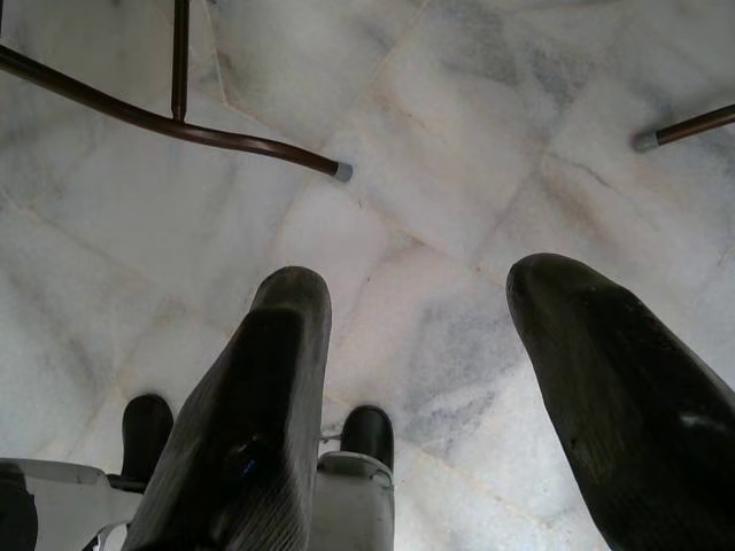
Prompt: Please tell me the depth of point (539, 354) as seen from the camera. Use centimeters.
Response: about 9.1cm

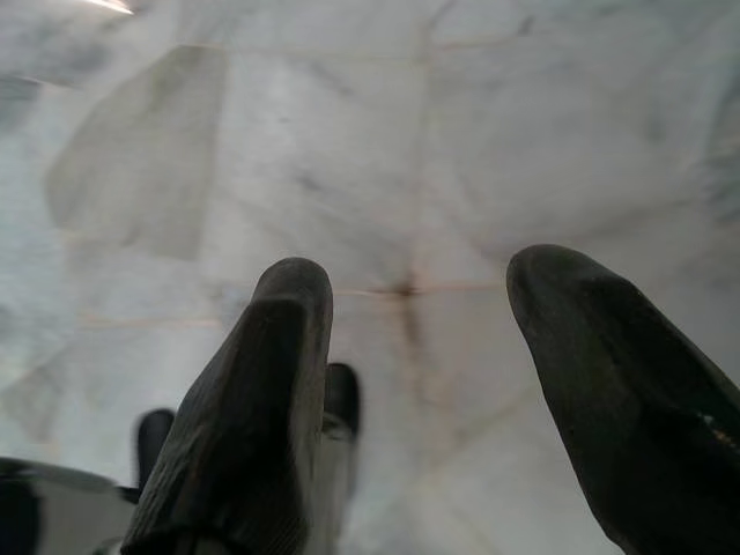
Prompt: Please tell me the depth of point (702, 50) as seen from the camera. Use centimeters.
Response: about 87.8cm

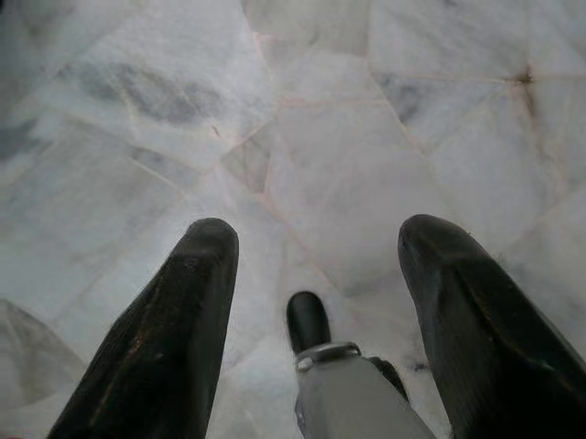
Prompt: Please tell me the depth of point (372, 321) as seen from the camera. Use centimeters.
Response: about 66.4cm

